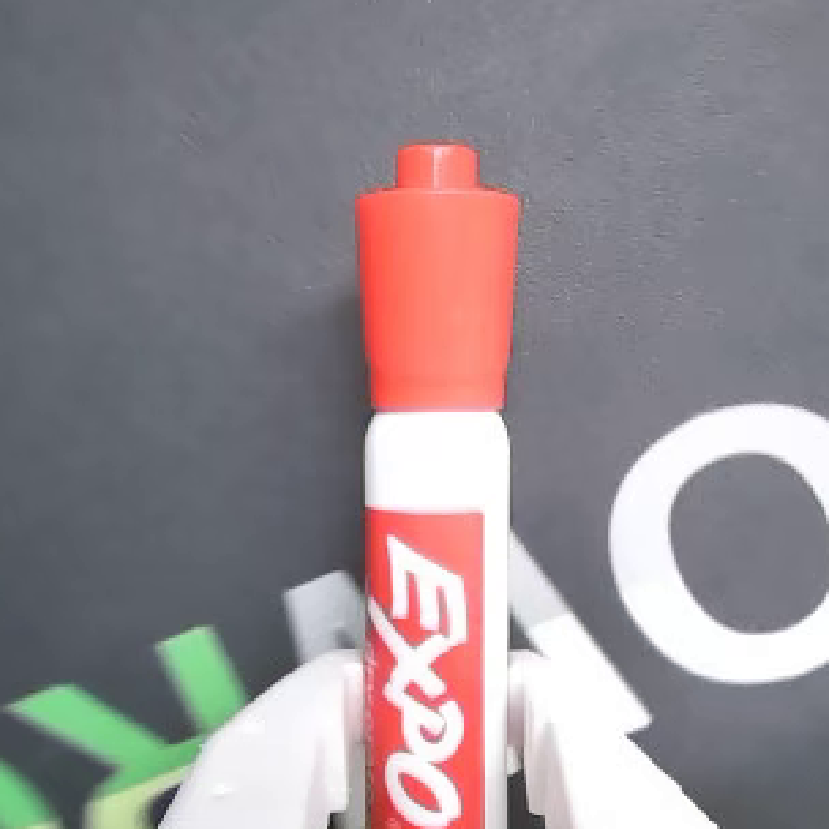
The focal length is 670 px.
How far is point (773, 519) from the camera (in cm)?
10.4
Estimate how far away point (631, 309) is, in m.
0.102
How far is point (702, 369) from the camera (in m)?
0.103
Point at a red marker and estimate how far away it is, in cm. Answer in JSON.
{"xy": [432, 233], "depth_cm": 8.1}
